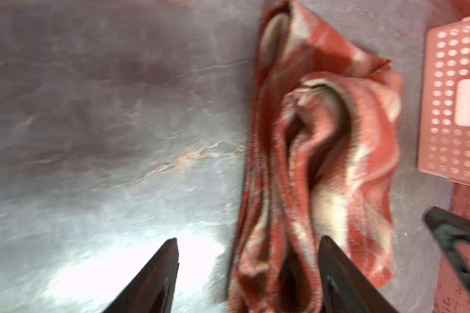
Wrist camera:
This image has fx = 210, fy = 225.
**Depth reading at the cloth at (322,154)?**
About 15.5 centimeters from the camera.

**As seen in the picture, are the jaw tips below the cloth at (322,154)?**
Yes.

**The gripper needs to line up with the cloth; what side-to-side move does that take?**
That's 5.6 centimeters right.

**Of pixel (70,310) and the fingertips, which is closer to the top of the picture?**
The fingertips are closer to the top edge than pixel (70,310).

